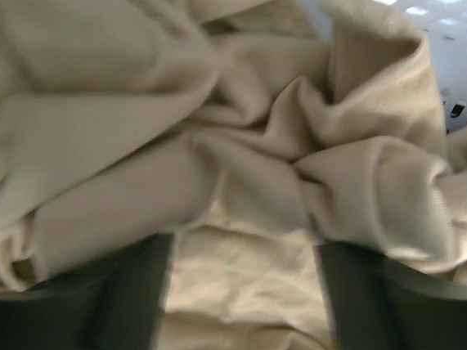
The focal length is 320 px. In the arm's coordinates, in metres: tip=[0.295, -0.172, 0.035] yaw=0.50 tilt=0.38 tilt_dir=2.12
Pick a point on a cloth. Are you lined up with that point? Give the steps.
Cloth: at (191, 112)
Spot straight below the gripper: (243, 227)
Gap right in the image ≈ -0.015 m
Gap up in the image ≈ 0.060 m
Image right, in the arm's axes = (cos(yaw), sin(yaw)) = (cos(0.50), sin(0.50)) = (0.878, 0.479)
Image up, in the arm's axes = (-sin(yaw), cos(yaw)) = (-0.479, 0.878)
Move = gap right × image right + gap up × image up = -0.015 × (0.878, 0.479) + 0.060 × (-0.479, 0.878) = (-0.042, 0.045) m
Goal = tip + move = (0.295, -0.172) + (-0.042, 0.045) = (0.253, -0.127) m
Length of the move = √((-0.042)² + 0.045²) = 0.062 m
Lined up (within 0.02 m)? 0.062 ≥ 0.02, so no
